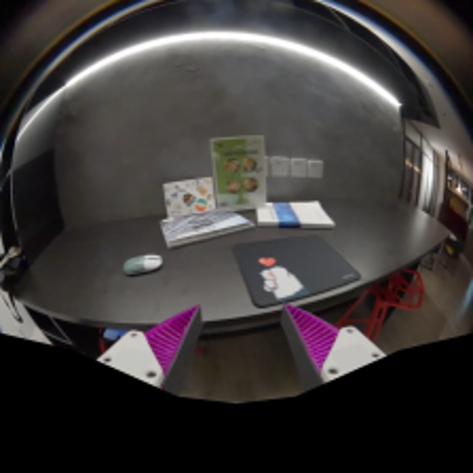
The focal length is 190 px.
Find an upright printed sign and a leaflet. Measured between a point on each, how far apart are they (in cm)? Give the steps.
Upright printed sign: at (239, 167), depth ≈ 71.0 cm
Leaflet: at (191, 201), depth ≈ 76.2 cm
Difference in the image plane ≈ 24.2 cm
Depth difference = 76.2 - 71.0 = 5.2 cm
Distance = sqrt(difference in the image plane^2 + depth difference^2) = sqrt(24.2^2 + 5.2^2) = 24.8 cm
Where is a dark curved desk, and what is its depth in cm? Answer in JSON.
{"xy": [127, 296], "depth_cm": 33.9}
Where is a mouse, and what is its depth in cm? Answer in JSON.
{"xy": [142, 265], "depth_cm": 41.4}
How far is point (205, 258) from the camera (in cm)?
48.2
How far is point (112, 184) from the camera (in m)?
0.691
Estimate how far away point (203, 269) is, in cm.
44.0
